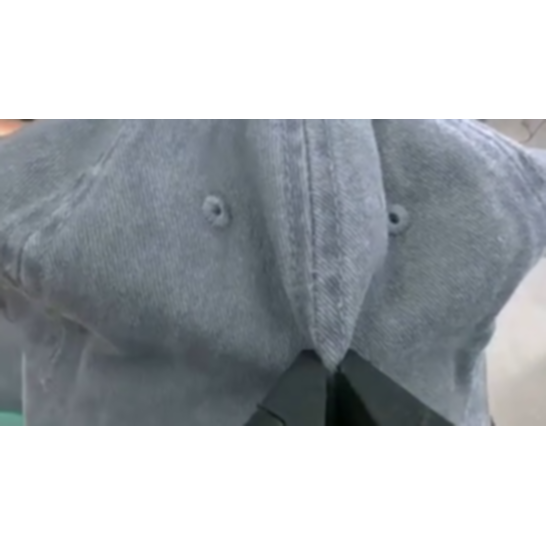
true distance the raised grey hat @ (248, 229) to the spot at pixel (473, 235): 5.5 cm
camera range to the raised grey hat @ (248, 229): 11.2 cm
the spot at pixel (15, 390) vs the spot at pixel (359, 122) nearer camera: the spot at pixel (359, 122)
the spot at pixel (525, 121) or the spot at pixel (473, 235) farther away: the spot at pixel (525, 121)
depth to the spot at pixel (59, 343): 12.8 cm
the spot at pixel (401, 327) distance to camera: 11.2 cm
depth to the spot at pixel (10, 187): 12.2 cm
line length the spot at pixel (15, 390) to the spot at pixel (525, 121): 405.4 cm
